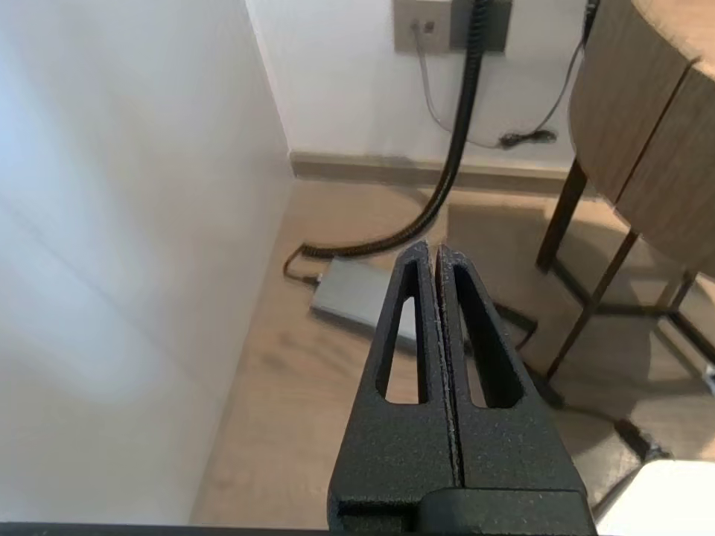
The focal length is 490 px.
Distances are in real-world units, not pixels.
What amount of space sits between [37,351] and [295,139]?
2.107 ft

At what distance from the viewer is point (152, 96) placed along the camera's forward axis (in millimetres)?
541

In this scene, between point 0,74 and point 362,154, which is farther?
point 362,154

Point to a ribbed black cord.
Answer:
[464, 112]

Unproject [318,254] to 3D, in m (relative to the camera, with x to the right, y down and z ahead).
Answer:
(-0.071, -0.024, 0.914)

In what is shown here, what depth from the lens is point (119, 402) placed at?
0.528 metres

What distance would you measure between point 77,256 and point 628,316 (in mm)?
766

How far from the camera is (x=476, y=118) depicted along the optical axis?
83.0 cm

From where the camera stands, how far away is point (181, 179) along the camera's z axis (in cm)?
60.9

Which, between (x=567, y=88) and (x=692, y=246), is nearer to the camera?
(x=692, y=246)

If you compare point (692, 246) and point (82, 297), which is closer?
point (692, 246)

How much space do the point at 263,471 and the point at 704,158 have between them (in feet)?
2.196

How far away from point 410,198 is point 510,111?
0.259m

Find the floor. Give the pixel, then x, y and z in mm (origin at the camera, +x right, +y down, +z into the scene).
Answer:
[272, 416], at (-130, 231, 758)

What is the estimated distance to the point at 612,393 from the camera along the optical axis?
73.3 cm

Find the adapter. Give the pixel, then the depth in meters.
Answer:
(354,295), 0.800 meters

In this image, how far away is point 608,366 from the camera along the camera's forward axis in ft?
2.490

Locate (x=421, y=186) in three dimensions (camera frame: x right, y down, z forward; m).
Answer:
(0.131, -0.166, 0.979)

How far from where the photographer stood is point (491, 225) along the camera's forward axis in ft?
3.037

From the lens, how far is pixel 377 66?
78.2 cm
